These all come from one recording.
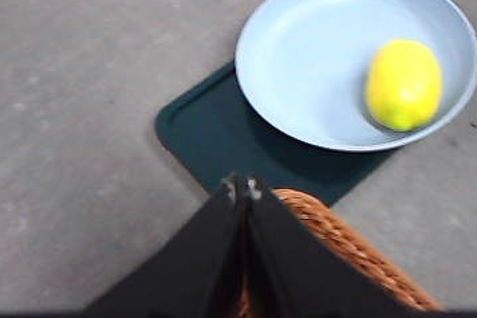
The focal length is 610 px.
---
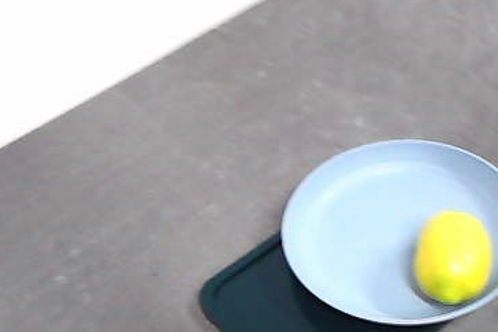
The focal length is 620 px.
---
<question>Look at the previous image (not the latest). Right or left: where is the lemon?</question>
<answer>right</answer>
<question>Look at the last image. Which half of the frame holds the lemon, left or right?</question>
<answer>right</answer>
